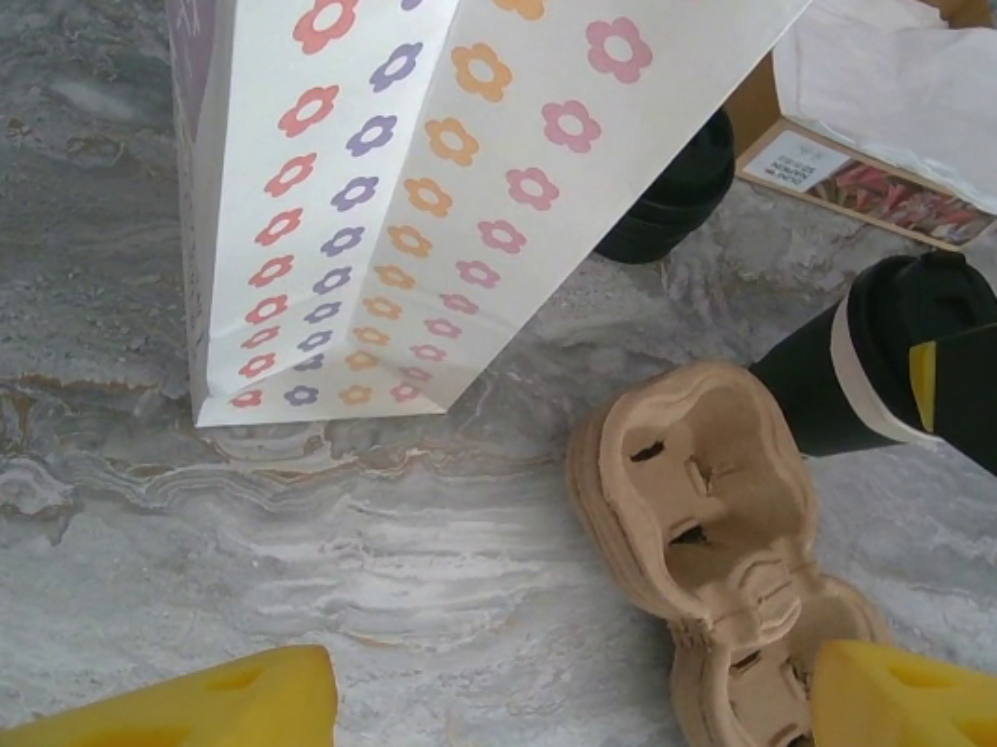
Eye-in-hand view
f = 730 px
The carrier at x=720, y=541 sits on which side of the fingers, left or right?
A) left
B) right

B) right

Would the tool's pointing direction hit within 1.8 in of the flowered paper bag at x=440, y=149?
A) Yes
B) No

B) No

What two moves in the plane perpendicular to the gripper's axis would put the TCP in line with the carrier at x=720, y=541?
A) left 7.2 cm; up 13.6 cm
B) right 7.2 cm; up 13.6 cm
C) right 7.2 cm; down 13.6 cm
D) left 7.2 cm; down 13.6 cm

C) right 7.2 cm; down 13.6 cm

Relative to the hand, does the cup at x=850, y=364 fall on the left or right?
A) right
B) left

A) right

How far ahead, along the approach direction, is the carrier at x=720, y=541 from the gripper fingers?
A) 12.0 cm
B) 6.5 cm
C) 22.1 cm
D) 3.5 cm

C) 22.1 cm

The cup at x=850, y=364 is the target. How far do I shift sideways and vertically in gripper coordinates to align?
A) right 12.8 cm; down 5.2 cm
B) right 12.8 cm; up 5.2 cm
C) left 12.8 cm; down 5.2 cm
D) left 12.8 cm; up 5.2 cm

A) right 12.8 cm; down 5.2 cm

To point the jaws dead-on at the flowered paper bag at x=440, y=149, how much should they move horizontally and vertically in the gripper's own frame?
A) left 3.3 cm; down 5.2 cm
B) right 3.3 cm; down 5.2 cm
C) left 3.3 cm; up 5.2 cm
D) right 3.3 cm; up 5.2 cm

C) left 3.3 cm; up 5.2 cm

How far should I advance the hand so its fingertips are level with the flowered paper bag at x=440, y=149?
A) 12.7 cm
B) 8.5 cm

A) 12.7 cm

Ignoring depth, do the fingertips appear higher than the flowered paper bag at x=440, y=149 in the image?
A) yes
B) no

B) no

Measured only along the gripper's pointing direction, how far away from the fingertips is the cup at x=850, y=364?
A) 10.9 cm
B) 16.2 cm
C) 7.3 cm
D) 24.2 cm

D) 24.2 cm

